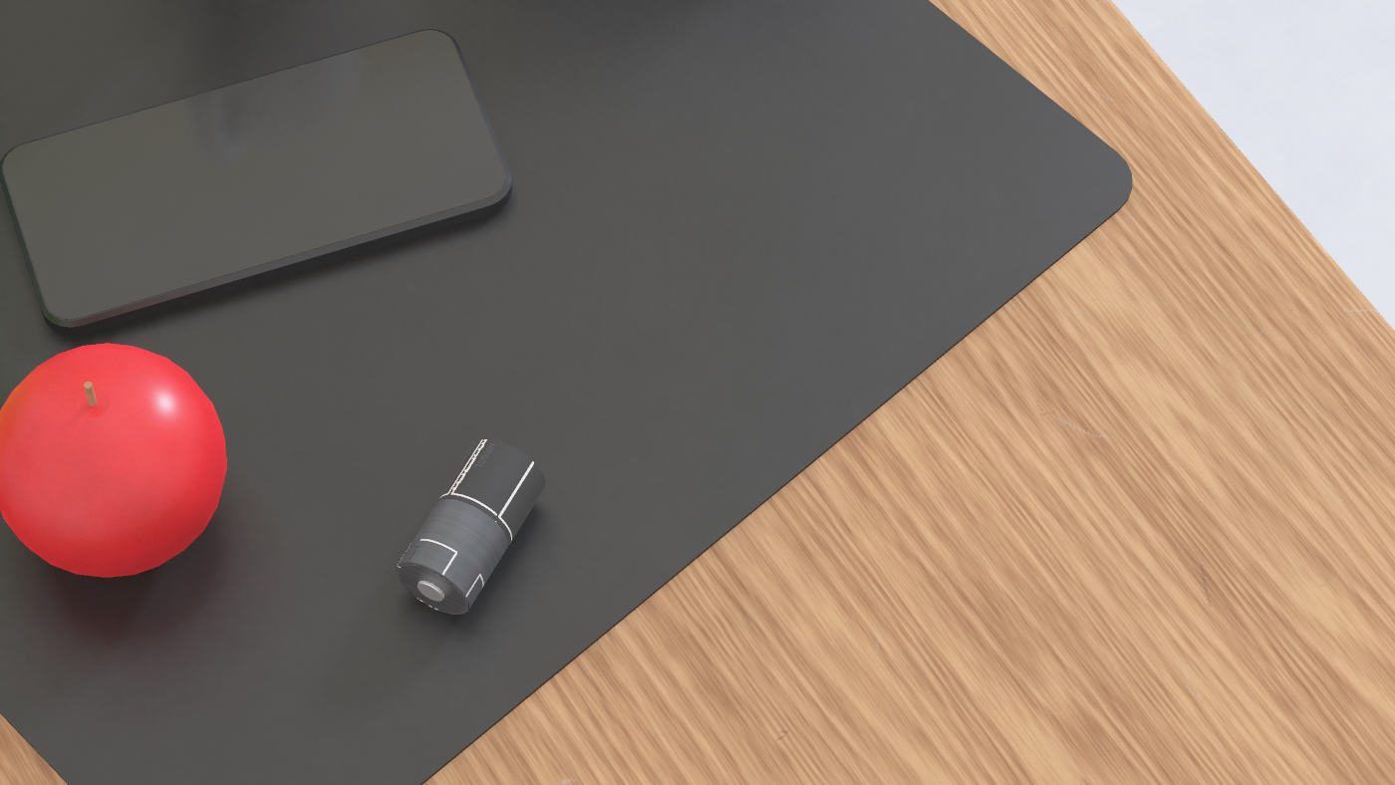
closer to camera: the battery near column 470, row 527 or the point at column 1340, row 4? The battery near column 470, row 527.
Checking: how far is the point at column 571, row 16 from my camera right now? Around 1.31 meters.
Can you measure the battery near column 470, row 527 to the point at column 1231, row 658? Around 0.24 meters.
How far from the camera would you say the point at column 190, row 495 is? Around 1.16 meters.
Compute the depth of the point at column 456, row 202 in camera coordinates. Around 1.26 meters.
